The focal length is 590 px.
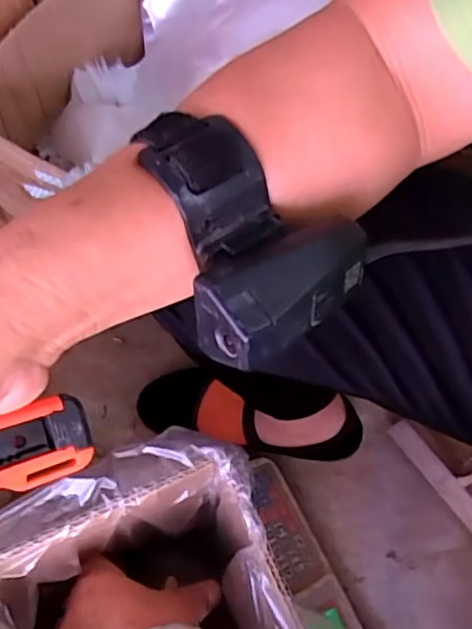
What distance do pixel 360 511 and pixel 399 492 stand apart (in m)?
0.049

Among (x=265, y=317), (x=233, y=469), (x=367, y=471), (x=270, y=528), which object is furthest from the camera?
(x=367, y=471)

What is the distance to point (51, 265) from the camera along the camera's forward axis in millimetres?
183

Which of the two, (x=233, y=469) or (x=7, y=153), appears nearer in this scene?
(x=233, y=469)

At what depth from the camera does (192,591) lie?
1.200 feet

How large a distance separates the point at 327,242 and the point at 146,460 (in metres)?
0.151

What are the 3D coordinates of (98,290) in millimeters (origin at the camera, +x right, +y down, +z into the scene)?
(-46, -8, 199)

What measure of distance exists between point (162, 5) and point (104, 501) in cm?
59.1

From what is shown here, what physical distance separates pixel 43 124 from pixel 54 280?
56.9 centimetres

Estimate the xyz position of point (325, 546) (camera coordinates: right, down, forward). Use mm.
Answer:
(93, 240, 606)

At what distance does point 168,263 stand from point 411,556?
51.8 cm

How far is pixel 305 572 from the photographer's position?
0.556 metres

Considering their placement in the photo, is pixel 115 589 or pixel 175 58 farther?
pixel 175 58

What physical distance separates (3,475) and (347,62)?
203 millimetres

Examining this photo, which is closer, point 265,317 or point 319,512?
point 265,317

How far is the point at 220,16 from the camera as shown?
1.922ft

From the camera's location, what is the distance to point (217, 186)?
20.7 centimetres

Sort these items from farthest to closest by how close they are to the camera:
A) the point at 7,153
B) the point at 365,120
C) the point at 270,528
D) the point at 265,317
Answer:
the point at 270,528 → the point at 7,153 → the point at 365,120 → the point at 265,317

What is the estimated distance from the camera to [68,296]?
19.0 cm

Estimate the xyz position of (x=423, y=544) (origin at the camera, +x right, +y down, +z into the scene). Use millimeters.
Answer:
(196, 240, 610)

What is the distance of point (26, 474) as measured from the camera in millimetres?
219

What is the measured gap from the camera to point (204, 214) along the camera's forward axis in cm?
20.8

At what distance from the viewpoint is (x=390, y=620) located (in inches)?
22.79
